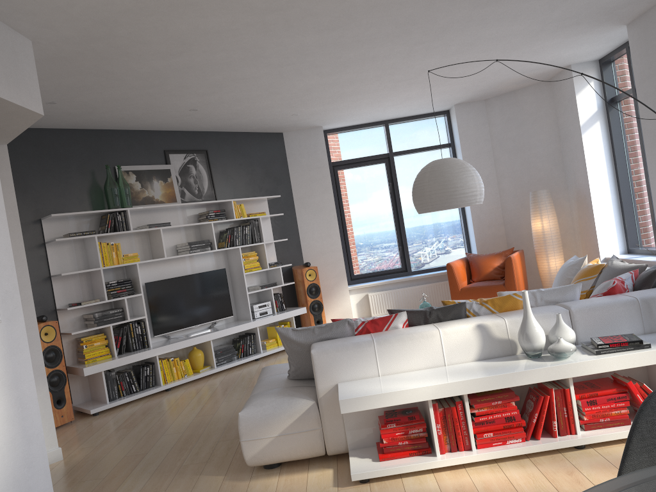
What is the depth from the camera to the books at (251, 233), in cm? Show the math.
Edge pixels: (250, 219), (253, 243)
Actual size across the view ~ 31.7 cm
Size in the image = sqrt((253 - 250)**2 + (243 - 219)**2) = 24 px
Focal length ~ 570 px
Distance = focal length * actual size / size in the image = 570 * 31.7 / 24 = 752.9 cm
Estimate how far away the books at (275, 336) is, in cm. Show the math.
Edge pixels: (271, 326), (277, 346)
Actual size across the view ~ 27.8 cm
Size in the image = sqrt((277 - 271)**2 + (346 - 326)**2) = 21 px
Distance = focal length * actual size / size in the image = 570 * 27.8 / 21 = 754.6 cm
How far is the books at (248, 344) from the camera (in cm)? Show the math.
Edge pixels: (247, 333), (247, 356)
Actual size across the view ~ 29.4 cm
Size in the image = 356 - 333 = 23 px
Distance = focal length * actual size / size in the image = 570 * 29.4 / 23 = 728.6 cm
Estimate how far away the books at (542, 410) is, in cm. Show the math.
Edge pixels: (539, 389), (538, 440)
Actual size across the view ~ 29.4 cm
Size in the image = sqrt((539 - 538)**2 + (440 - 389)**2) = 51 px
Distance = focal length * actual size / size in the image = 570 * 29.4 / 51 = 328.6 cm
